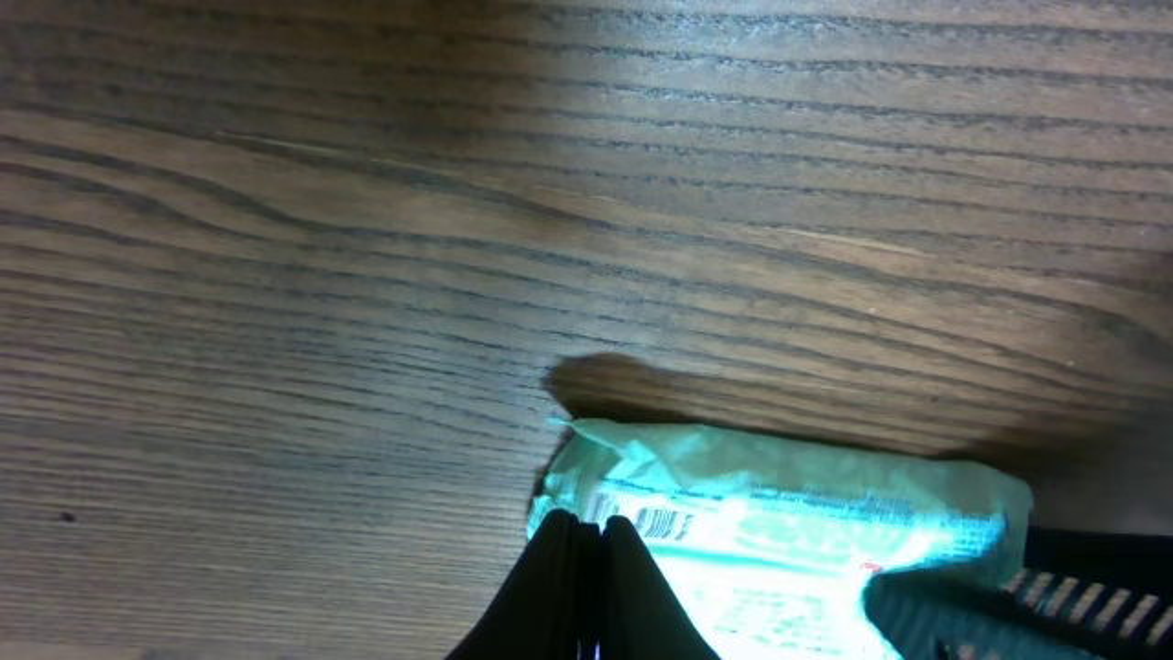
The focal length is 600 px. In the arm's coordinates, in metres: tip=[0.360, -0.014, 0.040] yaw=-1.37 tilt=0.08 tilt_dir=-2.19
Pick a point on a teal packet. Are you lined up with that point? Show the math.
Teal packet: at (776, 519)
Going straight down, the gripper lands at: (573, 373)
Error right in the image ≈ 0.046 m
Error up in the image ≈ -0.030 m
Image right, in the arm's axes = (cos(yaw), sin(yaw)) = (cos(-1.37), sin(-1.37)) = (0.199, -0.980)
Image up, in the arm's axes = (-sin(yaw), cos(yaw)) = (0.980, 0.199)
Move = error right × image right + error up × image up = 0.046 × (0.199, -0.980) + (-0.030) × (0.980, 0.199) = (-0.020, -0.051) m
New position = tip + move = (0.360, -0.014) + (-0.020, -0.051) = (0.340, -0.065) m
Distance to move = √((-0.020)² + (-0.051)²) = 0.055 m
Lined up (within 0.02 m)? 0.055 ≥ 0.02, so no
